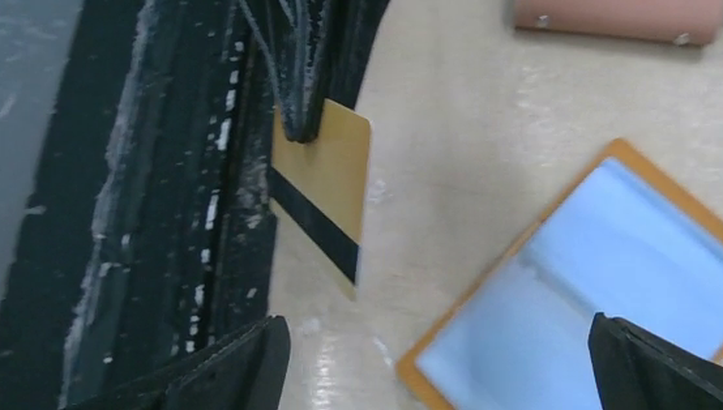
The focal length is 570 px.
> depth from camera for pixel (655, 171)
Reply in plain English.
Somewhere near 26.1 cm.
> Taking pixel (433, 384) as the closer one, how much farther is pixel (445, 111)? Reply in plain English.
Close to 5.0 cm.
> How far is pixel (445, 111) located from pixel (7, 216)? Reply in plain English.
I get 25.4 cm.
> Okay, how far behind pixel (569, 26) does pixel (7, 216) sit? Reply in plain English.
Approximately 6.0 cm.
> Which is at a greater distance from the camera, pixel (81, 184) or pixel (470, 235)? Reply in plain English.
Pixel (81, 184), I'd say.
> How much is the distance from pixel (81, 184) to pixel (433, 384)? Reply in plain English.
Straight line: 22.8 cm.
